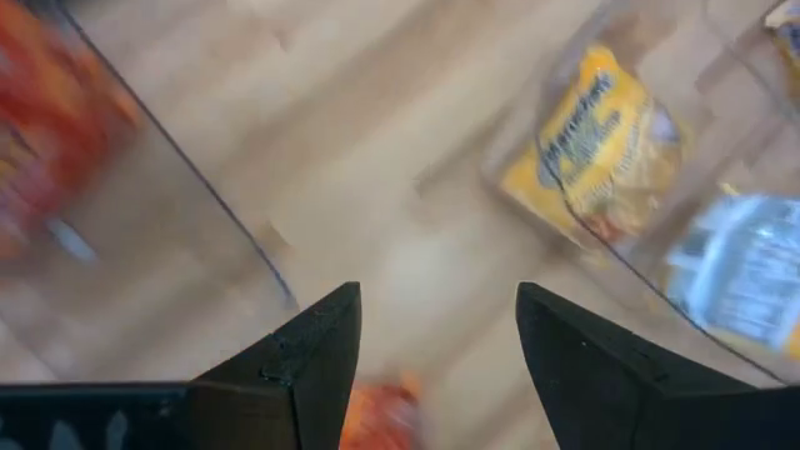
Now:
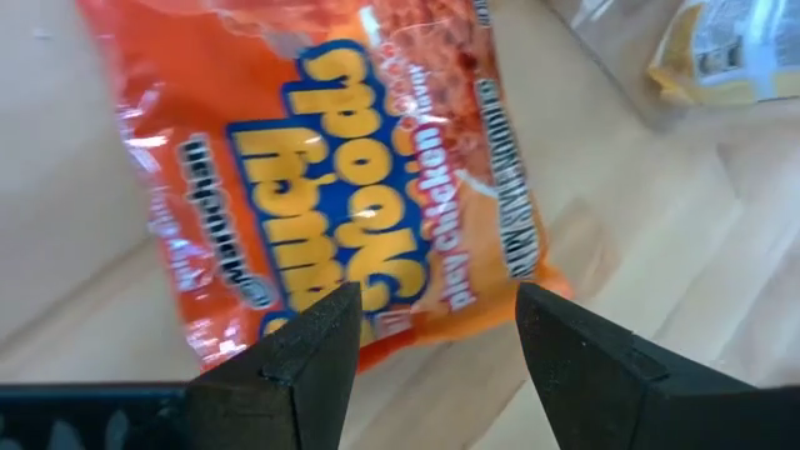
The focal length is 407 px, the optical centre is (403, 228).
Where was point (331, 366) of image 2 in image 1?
on the gripper
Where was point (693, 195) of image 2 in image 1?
hidden
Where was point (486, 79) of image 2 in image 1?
hidden
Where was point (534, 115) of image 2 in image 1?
hidden
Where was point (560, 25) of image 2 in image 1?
[593, 280]
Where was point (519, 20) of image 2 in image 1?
[569, 282]
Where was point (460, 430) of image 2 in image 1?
out of view
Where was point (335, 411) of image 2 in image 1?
on the gripper
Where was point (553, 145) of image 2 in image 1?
hidden
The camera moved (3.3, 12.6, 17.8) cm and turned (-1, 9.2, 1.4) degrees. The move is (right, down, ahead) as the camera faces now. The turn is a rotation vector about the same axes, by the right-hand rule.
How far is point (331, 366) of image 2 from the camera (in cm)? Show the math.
Match in image 1: it moves with the camera, so can't triangulate
Depth ≈ 7.8 cm
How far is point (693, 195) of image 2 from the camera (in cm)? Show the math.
Match in image 1: hidden, so can't triangulate
Depth ≈ 21.6 cm
